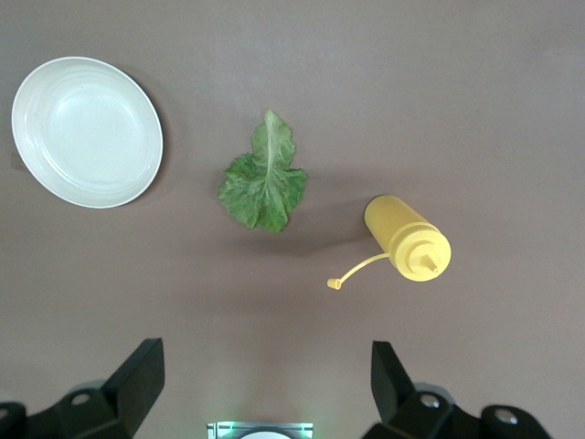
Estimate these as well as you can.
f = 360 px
Would sliding the green lettuce leaf seen at (260, 191) leftward in the image start closing the horizontal gap to the yellow bottle seen at (417, 249)?
A: no
B: yes

A: no

If a spotlight sweeping sideways lit the green lettuce leaf seen at (260, 191) first and then the yellow bottle seen at (417, 249), which way was it moving, right or left?
A: left
B: right

B: right

